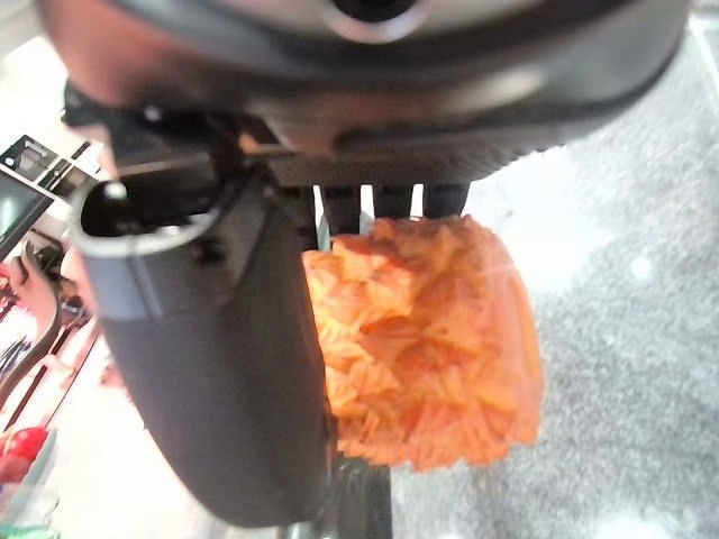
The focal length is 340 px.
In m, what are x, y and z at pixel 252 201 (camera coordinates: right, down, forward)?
(-0.016, -0.012, 0.050)

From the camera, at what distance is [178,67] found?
40 millimetres

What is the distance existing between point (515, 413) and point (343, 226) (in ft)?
0.256

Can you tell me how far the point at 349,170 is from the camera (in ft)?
0.239

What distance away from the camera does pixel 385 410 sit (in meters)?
0.093

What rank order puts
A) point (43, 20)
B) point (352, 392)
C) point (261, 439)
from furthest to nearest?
point (352, 392) → point (261, 439) → point (43, 20)

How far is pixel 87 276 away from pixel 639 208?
600 mm

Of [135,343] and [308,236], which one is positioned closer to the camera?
[135,343]

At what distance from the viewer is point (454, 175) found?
0.265 ft

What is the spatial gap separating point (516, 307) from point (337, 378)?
5.8cm

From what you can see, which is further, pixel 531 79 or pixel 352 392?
pixel 352 392

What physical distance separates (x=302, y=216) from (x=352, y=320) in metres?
0.040

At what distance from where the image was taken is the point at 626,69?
45 mm

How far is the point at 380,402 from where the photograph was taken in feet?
0.305

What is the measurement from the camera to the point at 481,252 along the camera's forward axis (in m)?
0.106

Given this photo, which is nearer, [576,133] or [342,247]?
[576,133]

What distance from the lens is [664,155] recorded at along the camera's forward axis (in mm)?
472

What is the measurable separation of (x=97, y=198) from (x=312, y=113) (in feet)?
0.105

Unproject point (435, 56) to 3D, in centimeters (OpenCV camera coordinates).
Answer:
(0.9, -2.6, 4.1)

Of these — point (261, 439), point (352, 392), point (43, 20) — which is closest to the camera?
point (43, 20)

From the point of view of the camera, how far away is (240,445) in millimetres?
60

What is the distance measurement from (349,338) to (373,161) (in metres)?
0.052

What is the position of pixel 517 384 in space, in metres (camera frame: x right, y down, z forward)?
(0.044, 0.029, 0.095)
